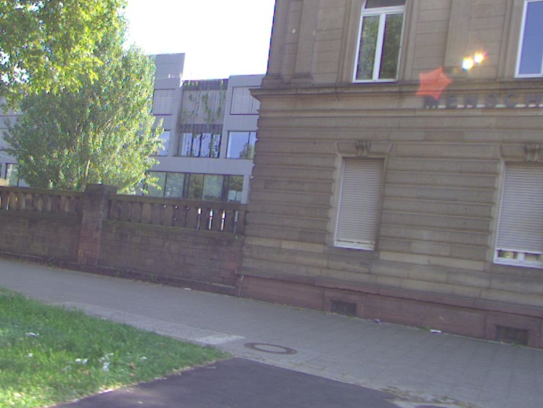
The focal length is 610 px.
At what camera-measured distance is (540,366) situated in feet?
36.1

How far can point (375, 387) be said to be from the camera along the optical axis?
7.55 m

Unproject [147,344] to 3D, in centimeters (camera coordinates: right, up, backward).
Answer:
(-159, -174, -762)

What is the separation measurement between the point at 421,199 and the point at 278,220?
336cm

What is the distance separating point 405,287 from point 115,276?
7.94 metres

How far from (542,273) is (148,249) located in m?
9.51

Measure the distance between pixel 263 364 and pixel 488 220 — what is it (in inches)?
317

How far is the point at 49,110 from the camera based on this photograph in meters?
32.5

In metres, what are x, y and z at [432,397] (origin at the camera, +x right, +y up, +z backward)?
(1.84, -2.17, -7.44)

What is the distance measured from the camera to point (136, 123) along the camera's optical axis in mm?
34437

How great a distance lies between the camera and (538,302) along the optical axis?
13599mm

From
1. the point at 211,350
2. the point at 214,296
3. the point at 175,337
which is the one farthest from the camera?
the point at 214,296

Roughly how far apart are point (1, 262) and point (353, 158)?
1052 cm

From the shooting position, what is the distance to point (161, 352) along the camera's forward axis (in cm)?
714

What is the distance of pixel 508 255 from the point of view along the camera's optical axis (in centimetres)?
1428

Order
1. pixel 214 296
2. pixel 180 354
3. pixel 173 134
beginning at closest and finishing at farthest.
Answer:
pixel 180 354 < pixel 214 296 < pixel 173 134

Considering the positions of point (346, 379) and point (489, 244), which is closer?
point (346, 379)

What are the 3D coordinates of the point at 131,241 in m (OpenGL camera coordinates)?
(-4.06, -1.02, -17.28)

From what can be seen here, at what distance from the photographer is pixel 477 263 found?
14.1 metres

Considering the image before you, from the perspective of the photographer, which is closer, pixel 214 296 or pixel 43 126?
pixel 214 296

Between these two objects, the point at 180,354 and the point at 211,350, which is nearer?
the point at 180,354

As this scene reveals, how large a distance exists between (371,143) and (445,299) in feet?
12.4

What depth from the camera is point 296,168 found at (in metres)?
15.8
